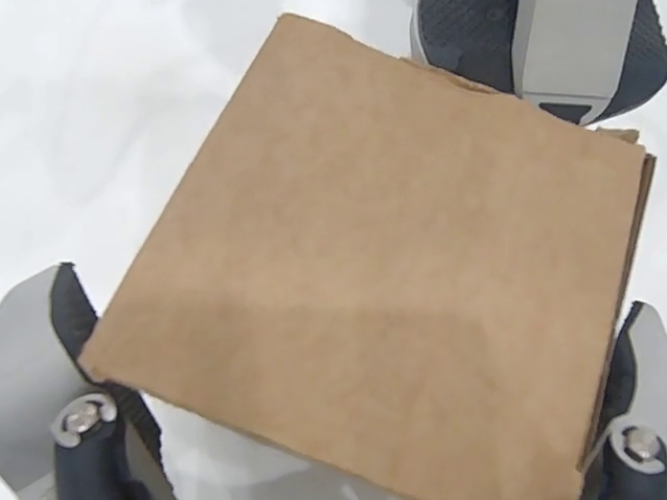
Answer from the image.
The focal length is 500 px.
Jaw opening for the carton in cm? About 8.4 cm
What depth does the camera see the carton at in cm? About 9.2 cm
